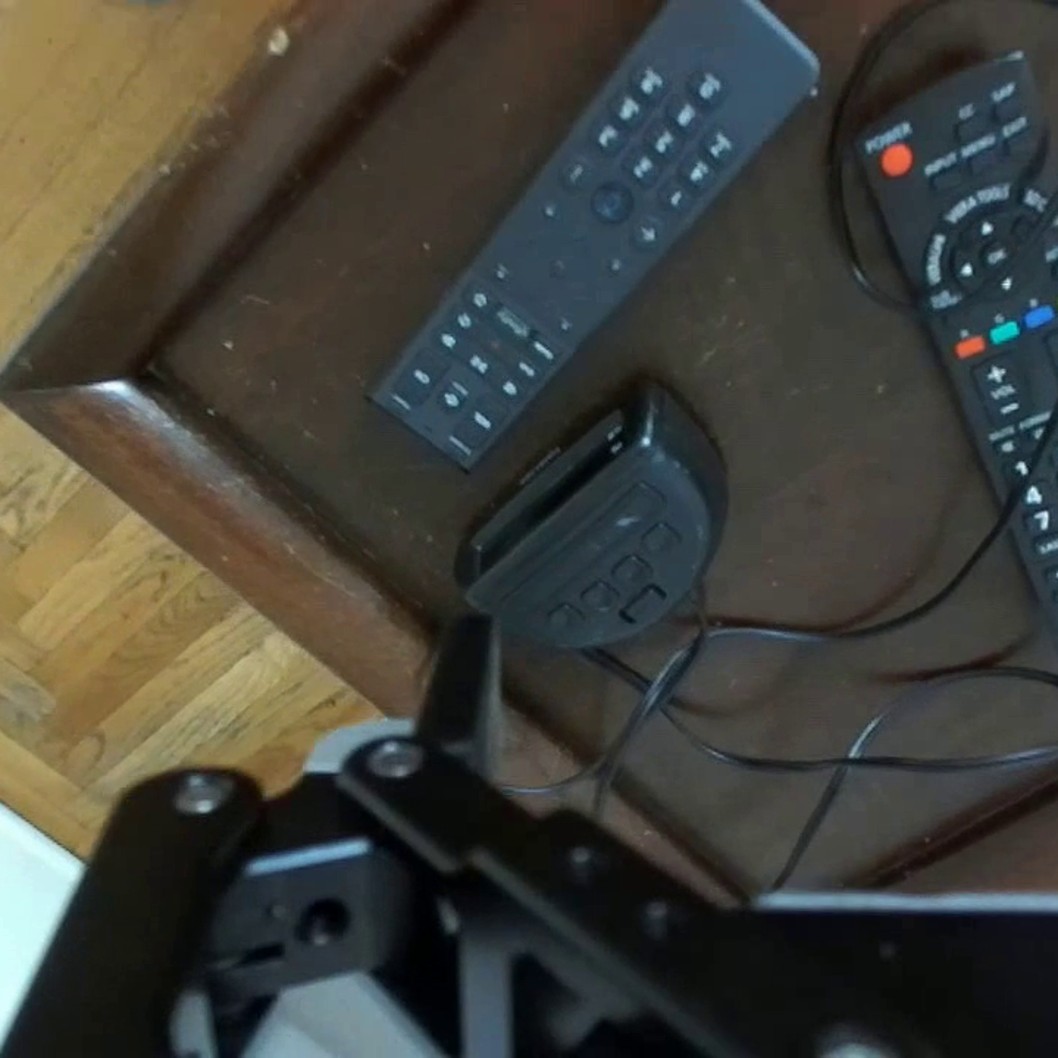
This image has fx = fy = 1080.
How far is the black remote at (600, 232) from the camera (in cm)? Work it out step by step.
Real size ≈ 4.4 cm
Edges: (537, 175), (645, 273)
Size in the image = sqrt((645 - 537)^2 + (273 - 175)^2) = 146 px
Distance from the camera = focal length * real size / size in the image = 1080 * 4.4 / 146 = 32.5 cm
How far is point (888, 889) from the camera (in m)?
0.481
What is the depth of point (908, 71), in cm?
32.0
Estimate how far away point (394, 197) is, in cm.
34.8
